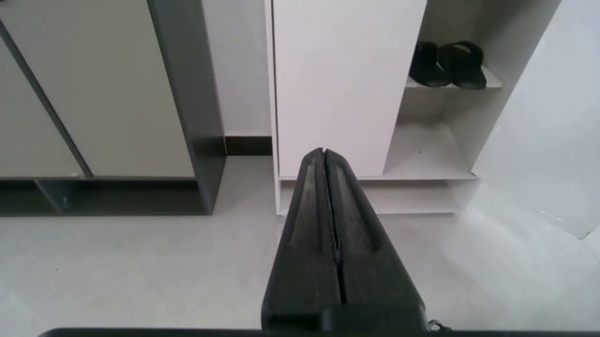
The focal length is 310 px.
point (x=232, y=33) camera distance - 76.4 centimeters.
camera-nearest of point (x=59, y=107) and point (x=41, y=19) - Point (x=41, y=19).
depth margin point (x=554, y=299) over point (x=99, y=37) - 17.4 centimeters.
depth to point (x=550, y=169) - 58.7 centimeters.
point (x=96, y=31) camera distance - 49.2 centimeters.
